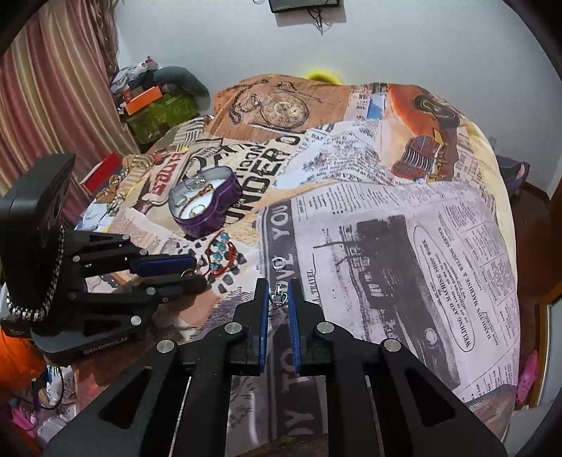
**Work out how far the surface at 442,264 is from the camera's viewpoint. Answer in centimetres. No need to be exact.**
16

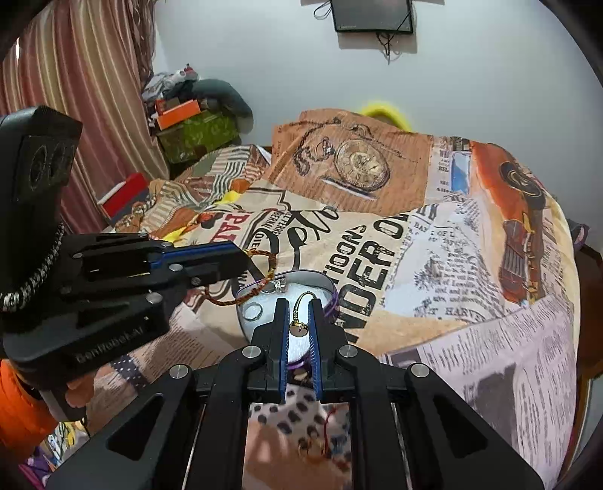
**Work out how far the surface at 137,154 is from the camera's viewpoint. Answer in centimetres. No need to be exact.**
132

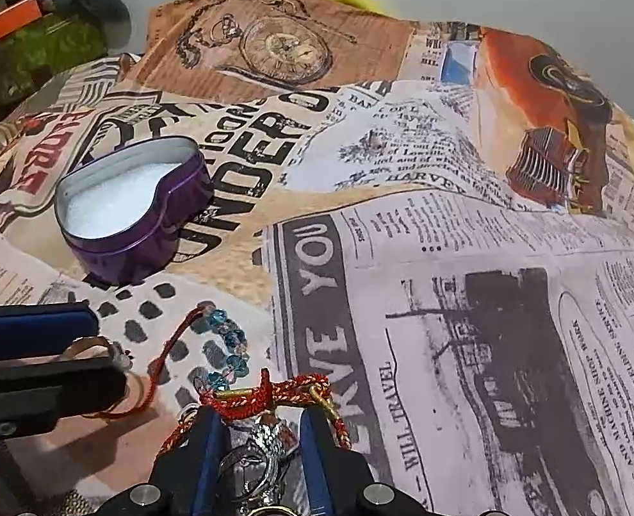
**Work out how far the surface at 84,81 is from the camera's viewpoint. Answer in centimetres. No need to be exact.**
86

